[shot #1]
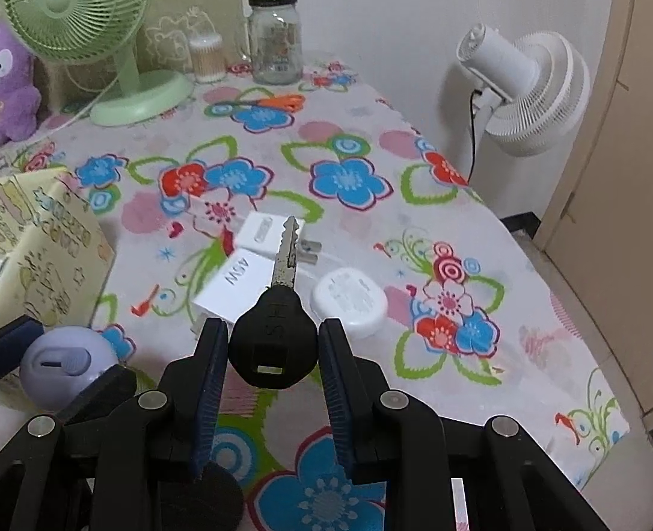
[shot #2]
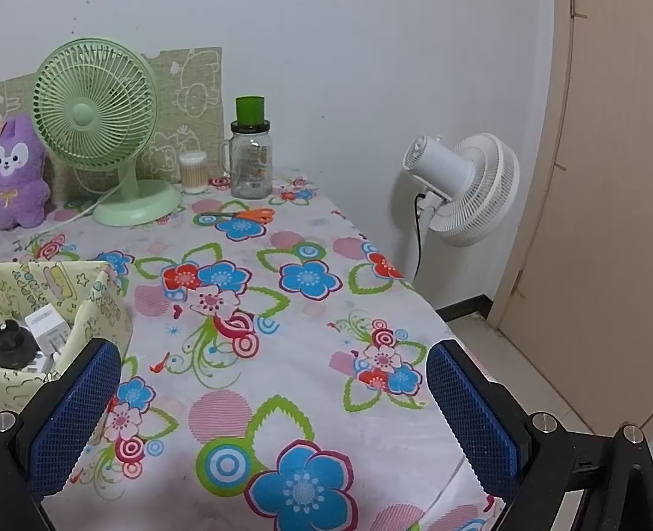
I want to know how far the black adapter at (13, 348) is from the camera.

10.5 in.

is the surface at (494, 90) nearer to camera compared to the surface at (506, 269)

Yes.

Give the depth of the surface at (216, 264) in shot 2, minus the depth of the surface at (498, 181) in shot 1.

-23.5 in.

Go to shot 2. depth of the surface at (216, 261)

19.7 in.

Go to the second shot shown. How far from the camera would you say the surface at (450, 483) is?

10.3 in.

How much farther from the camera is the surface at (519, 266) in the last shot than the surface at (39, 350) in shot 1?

46.8 in.

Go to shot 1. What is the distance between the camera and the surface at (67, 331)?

4.7 in.

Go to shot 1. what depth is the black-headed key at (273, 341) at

4.7 in.

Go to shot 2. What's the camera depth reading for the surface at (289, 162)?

32.4 in.

